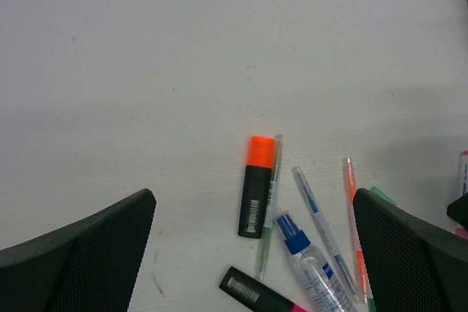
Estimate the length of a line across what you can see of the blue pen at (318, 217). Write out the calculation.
True size ≈ 14.9 cm
Opposite edges: (294, 167), (357, 298)
Size in the image = sqrt((357 - 294)^2 + (298 - 167)^2) = 145 px
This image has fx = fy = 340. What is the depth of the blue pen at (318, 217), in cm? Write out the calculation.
Depth = focal length * true size / size in the image = 340 * 14.9 / 145 = 34.9 cm
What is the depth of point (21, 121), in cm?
33.5
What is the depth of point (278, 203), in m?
0.352
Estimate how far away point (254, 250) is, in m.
0.338
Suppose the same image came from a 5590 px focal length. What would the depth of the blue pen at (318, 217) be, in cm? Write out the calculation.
Depth = focal length * true size / size in the image = 5590 * 14.9 / 145 = 574.4 cm
